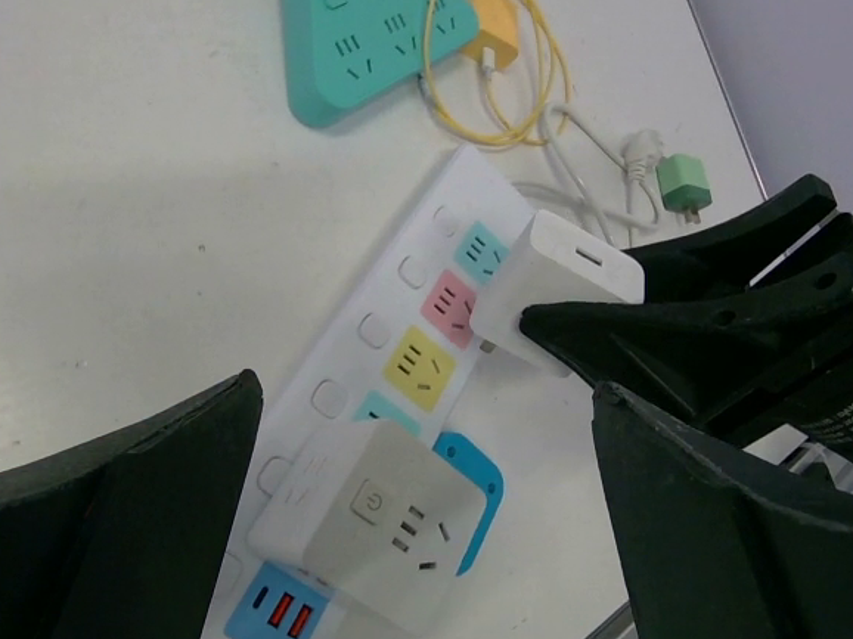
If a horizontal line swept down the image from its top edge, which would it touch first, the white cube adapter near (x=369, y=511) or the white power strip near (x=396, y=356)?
The white power strip
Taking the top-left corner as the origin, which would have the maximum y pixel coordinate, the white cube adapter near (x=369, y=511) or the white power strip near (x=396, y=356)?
The white cube adapter
